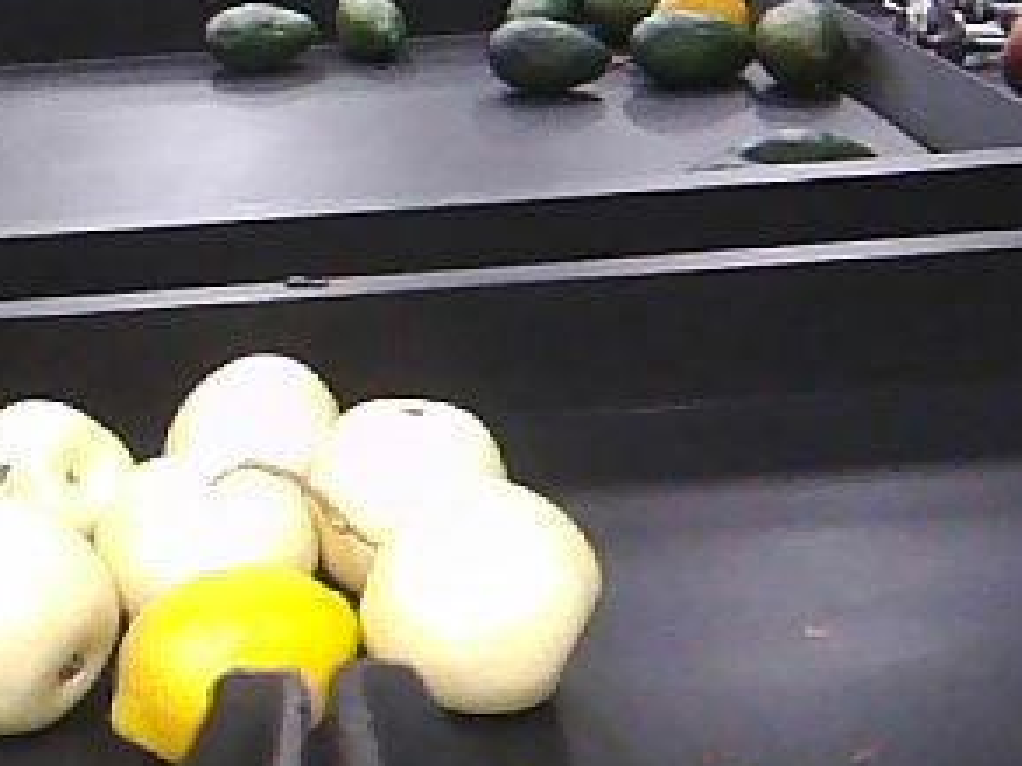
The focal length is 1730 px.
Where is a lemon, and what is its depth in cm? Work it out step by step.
Position in the image: (215, 624)
Opposite edges: (116, 693), (350, 609)
Size in the image = √((350 - 116)² + (693 - 609)²) = 249 px
Real size ≈ 8.5 cm
Distance = focal length × real size / size in the image = 1730 × 8.5 / 249 = 59.1 cm
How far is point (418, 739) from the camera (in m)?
0.104
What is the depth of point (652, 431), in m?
0.814
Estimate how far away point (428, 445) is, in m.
0.667
